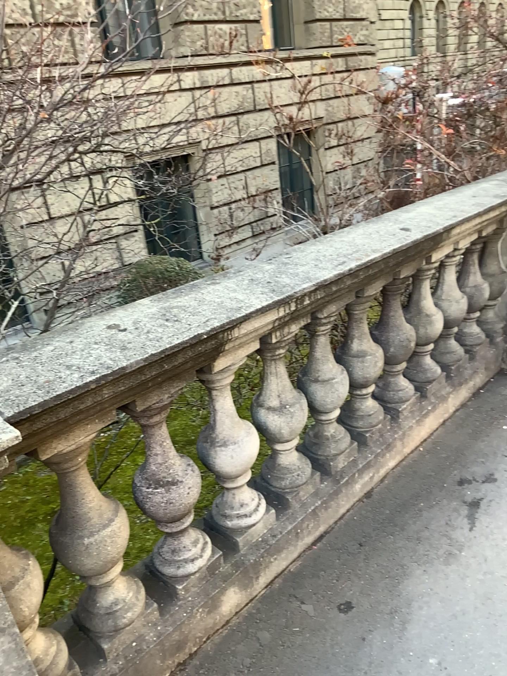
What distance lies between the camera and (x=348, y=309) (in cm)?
216

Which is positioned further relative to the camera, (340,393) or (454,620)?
(340,393)

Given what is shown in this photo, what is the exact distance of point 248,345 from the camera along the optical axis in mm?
1670

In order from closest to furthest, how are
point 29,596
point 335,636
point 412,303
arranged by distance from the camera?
point 29,596
point 335,636
point 412,303

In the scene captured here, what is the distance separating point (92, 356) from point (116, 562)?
618 millimetres

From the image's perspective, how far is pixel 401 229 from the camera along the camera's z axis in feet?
7.01

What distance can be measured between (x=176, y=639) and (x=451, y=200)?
2115mm

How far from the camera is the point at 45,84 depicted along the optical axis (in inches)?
59.7

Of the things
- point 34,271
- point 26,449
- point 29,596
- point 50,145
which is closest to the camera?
point 26,449

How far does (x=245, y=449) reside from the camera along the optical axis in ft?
5.98

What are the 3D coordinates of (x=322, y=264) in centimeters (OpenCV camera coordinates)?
(23, -21, 180)

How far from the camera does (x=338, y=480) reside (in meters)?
2.19

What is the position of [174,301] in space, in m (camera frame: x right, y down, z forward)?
(-0.22, -0.08, 1.55)

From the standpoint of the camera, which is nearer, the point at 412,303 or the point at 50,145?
the point at 50,145

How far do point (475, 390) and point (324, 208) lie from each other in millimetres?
1276

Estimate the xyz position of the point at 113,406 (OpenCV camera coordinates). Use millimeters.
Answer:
(-334, 183, 1343)

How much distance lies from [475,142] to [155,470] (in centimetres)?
347

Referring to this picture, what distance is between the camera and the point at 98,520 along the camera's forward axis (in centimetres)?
142

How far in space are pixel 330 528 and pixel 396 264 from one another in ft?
3.43

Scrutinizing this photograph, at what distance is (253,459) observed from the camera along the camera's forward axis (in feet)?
6.65

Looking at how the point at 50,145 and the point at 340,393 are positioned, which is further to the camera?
the point at 340,393

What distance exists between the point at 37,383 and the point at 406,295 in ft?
5.87

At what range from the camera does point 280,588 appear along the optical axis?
6.30 ft
